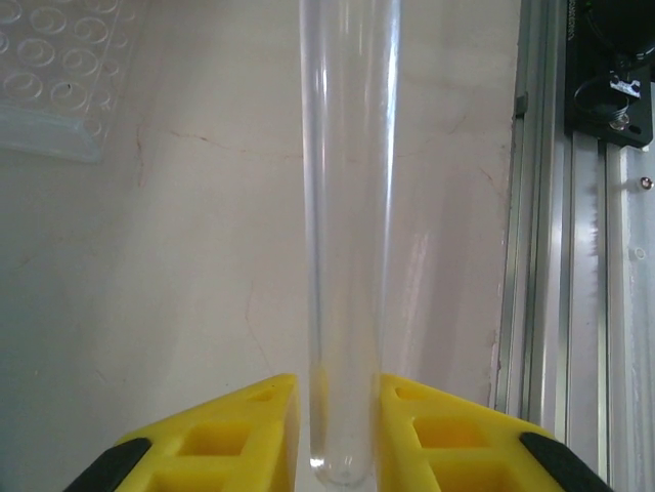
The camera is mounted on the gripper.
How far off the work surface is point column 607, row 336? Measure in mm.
0 mm.
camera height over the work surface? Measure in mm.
214 mm.
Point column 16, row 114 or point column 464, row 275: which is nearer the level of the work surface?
Point column 464, row 275.
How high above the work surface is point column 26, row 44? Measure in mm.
20 mm.
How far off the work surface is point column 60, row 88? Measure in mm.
21 mm.
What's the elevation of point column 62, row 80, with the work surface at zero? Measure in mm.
20 mm.
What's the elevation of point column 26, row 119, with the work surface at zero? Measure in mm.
31 mm.
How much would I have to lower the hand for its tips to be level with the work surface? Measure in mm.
117 mm.
